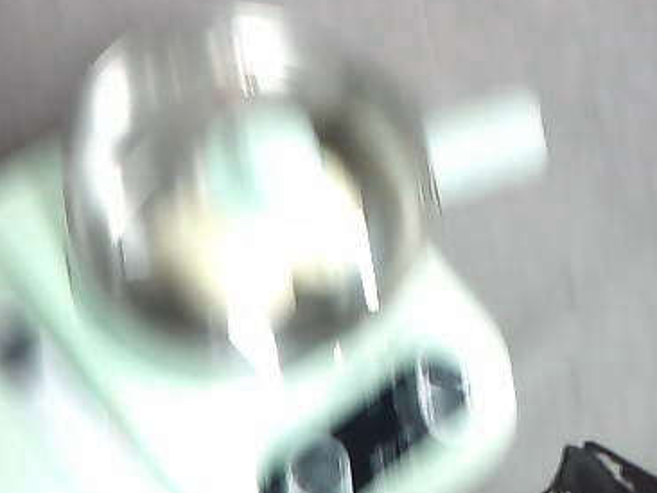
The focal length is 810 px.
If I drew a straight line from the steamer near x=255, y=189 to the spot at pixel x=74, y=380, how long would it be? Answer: approx. 0.103 meters
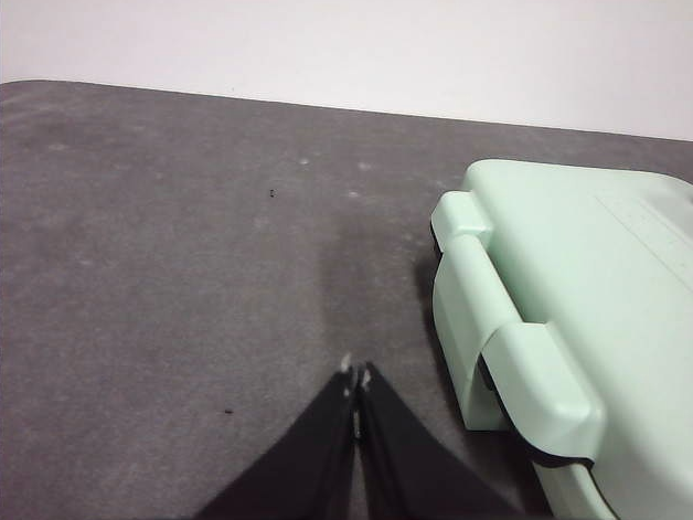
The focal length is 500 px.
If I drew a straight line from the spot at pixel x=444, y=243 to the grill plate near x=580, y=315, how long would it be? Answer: approx. 0.097 meters
